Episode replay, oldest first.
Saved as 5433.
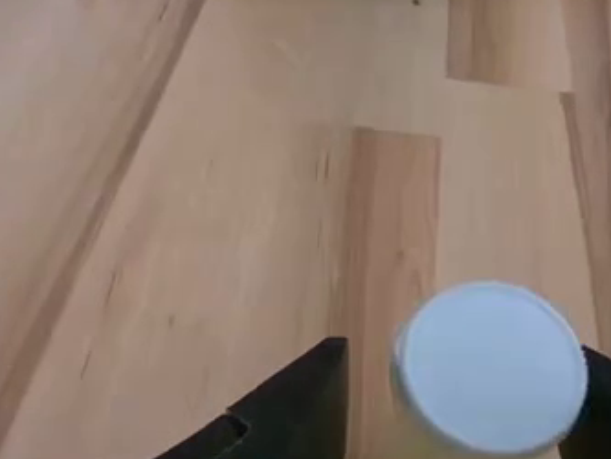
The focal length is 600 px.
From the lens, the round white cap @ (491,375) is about 77 mm away.
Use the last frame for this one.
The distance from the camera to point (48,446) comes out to 139 mm.
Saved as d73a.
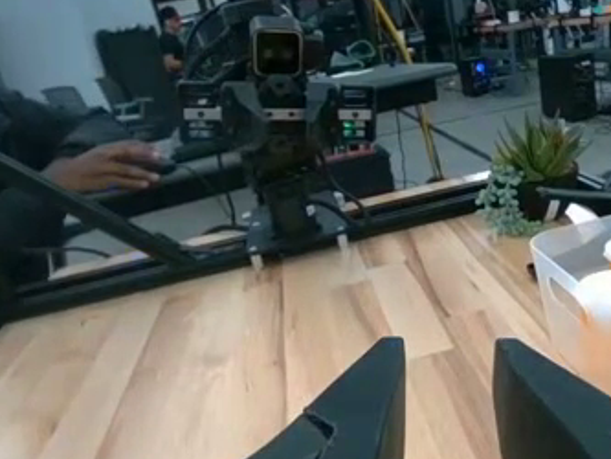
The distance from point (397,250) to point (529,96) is 4860 mm.
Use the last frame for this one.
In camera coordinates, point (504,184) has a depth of 644 mm.
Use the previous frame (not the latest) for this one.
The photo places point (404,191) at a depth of 177 mm.
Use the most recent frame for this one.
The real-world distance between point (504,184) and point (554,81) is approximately 4653 mm.
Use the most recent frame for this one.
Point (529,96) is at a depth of 5013 mm.
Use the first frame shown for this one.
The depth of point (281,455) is 64 mm.
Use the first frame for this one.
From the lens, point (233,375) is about 146 mm away.
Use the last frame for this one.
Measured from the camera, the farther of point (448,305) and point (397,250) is point (397,250).
